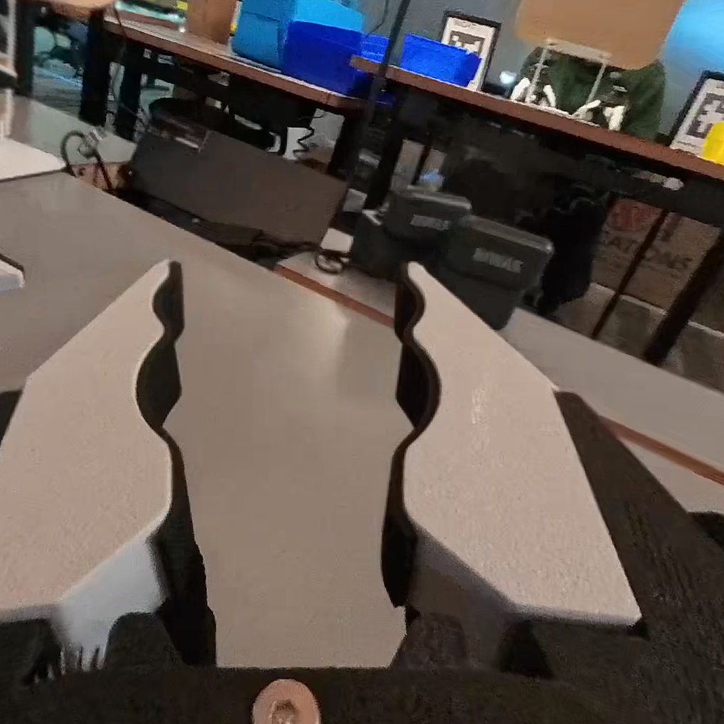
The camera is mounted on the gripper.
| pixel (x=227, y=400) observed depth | 30.0 centimeters |
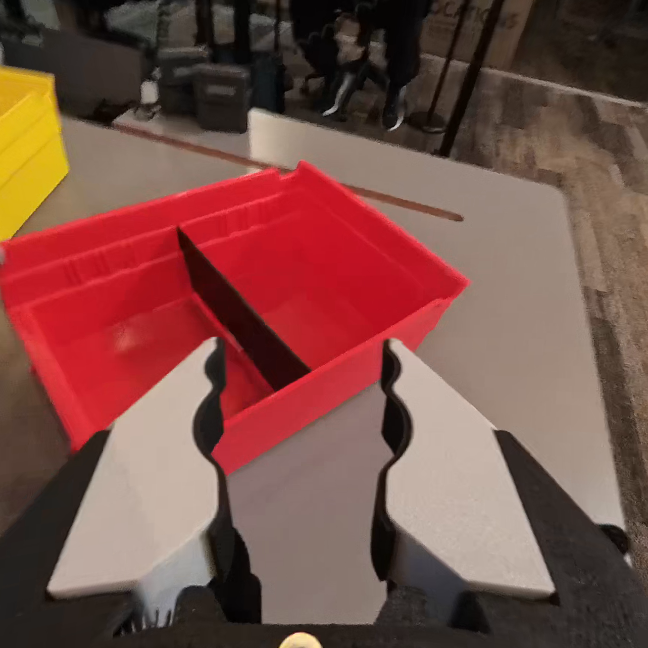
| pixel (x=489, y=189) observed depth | 66.6 centimeters |
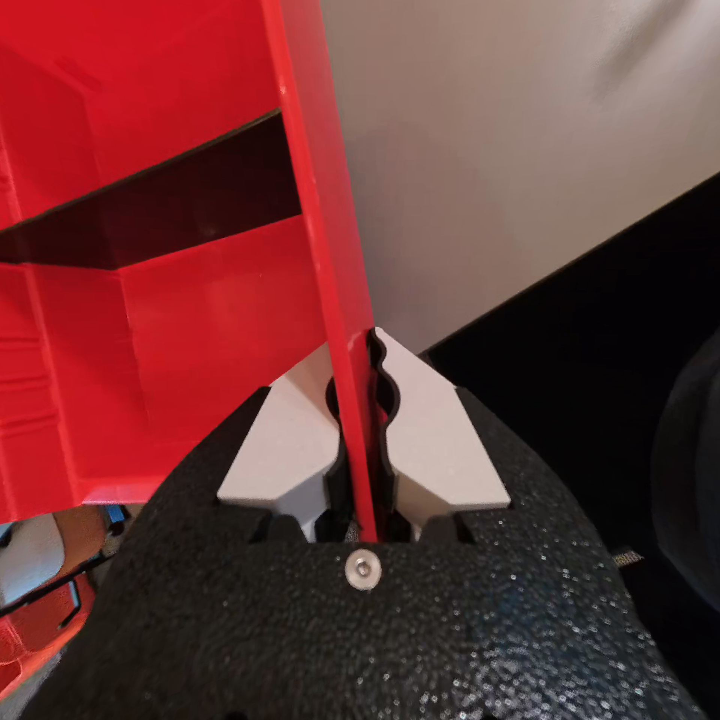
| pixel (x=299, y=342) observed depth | 19.1 centimeters |
